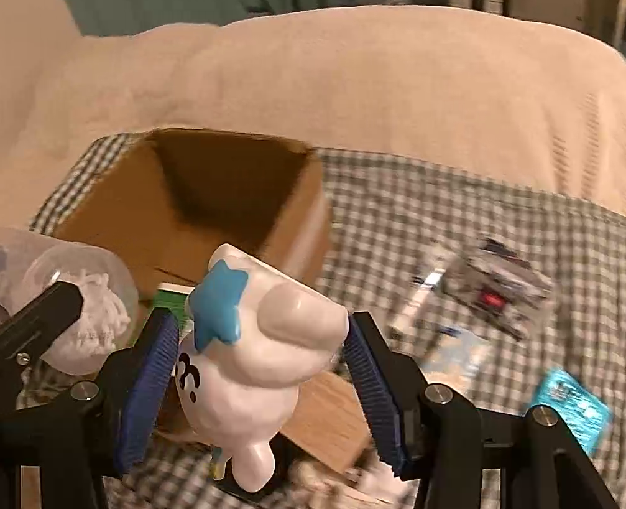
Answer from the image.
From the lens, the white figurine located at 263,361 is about 4.1 in away.
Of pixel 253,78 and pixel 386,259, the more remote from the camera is pixel 253,78.
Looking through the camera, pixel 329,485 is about 11.9 in away.
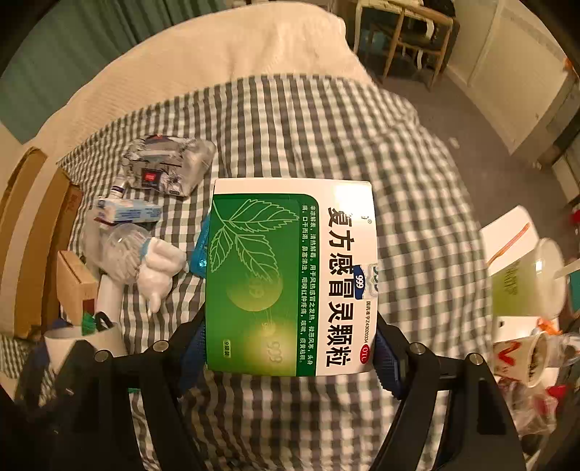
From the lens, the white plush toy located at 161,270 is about 7.2 in away.
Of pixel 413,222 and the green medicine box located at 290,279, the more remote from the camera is pixel 413,222.
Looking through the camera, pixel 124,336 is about 7.6 in away.
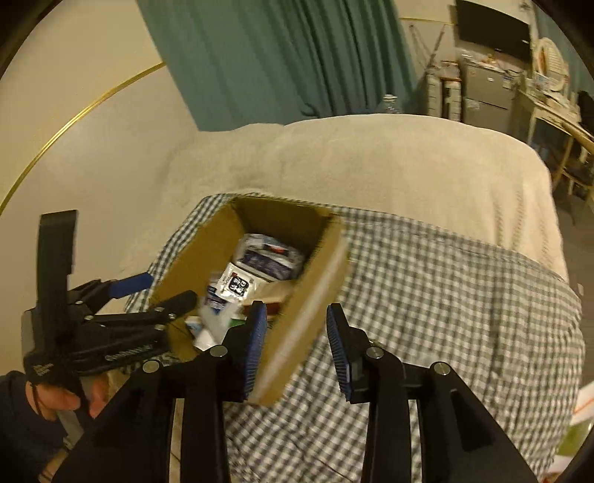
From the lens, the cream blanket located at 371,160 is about 19.1 in away.
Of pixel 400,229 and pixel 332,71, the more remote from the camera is pixel 332,71.
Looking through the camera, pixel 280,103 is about 59.2 in away.
